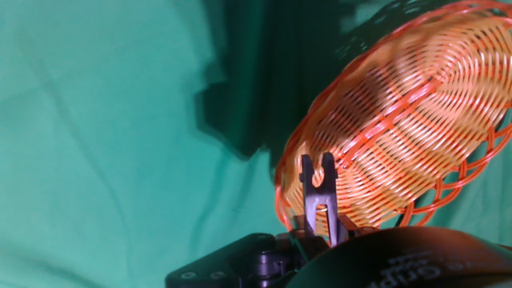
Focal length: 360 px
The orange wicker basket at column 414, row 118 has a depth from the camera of 29 centimeters.
